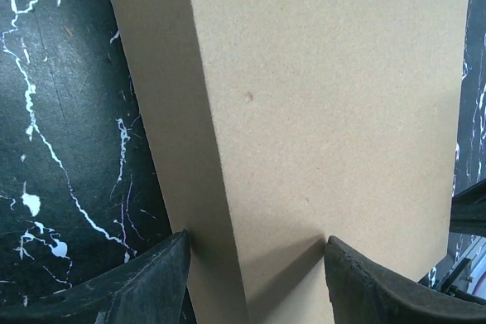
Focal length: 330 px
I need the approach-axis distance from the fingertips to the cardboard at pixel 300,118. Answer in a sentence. To be level with the cardboard at pixel 300,118, the gripper must still advance 0.8 in.
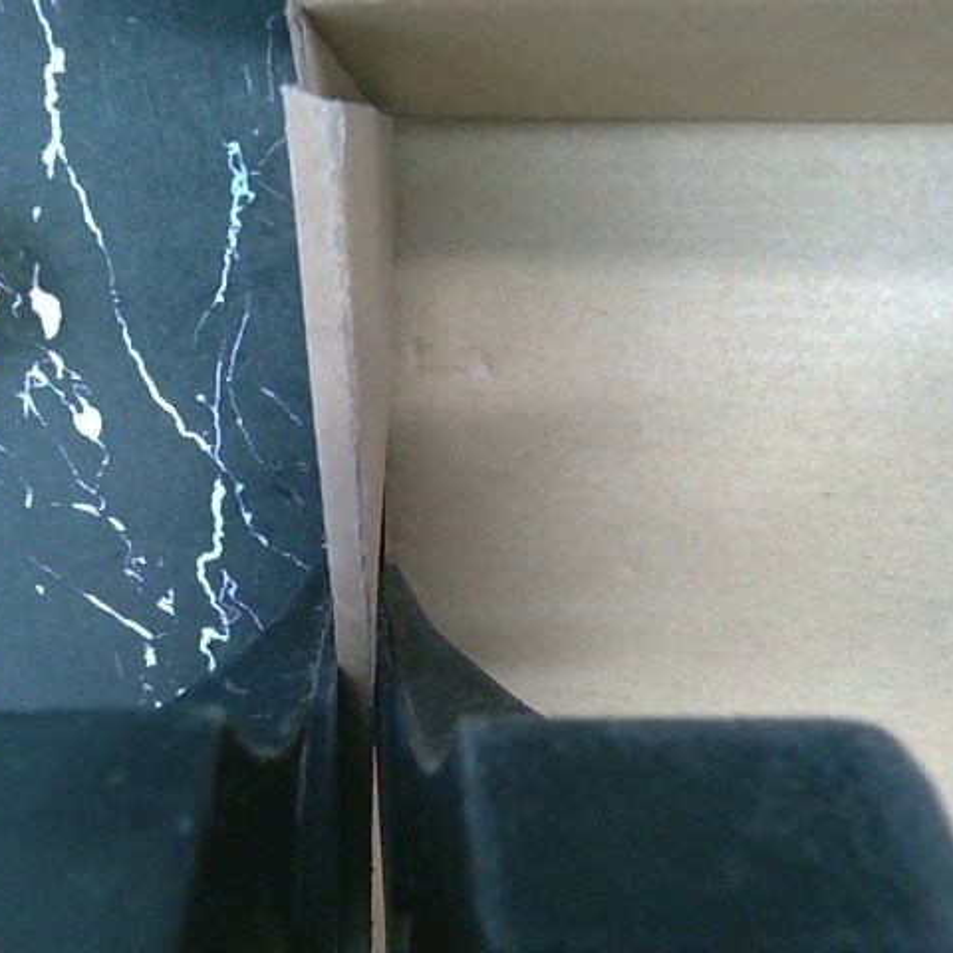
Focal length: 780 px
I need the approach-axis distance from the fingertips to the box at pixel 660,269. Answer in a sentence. To be level with the box at pixel 660,269, the gripper must still advance 0.9 in.
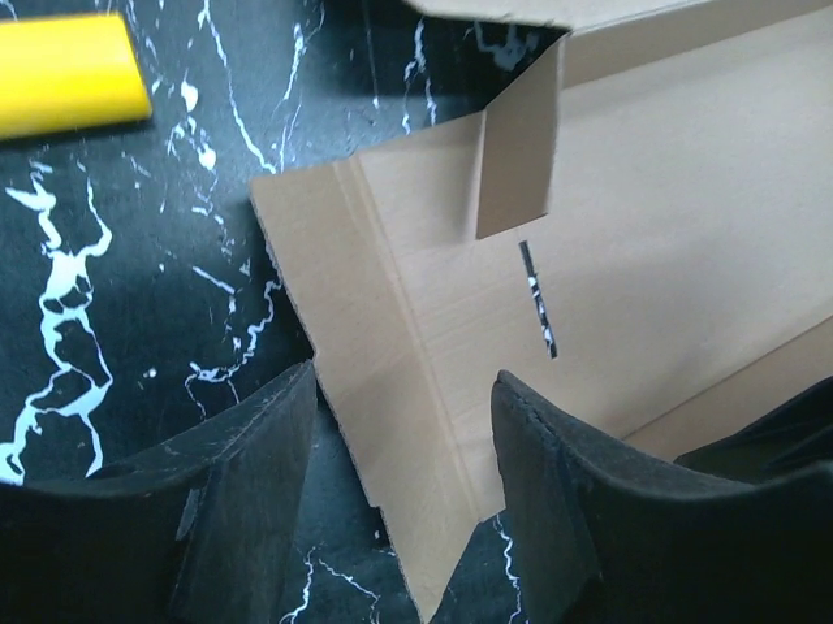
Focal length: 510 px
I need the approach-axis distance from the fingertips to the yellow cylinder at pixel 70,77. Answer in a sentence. To be level with the yellow cylinder at pixel 70,77, the gripper must still advance 2.6 in.
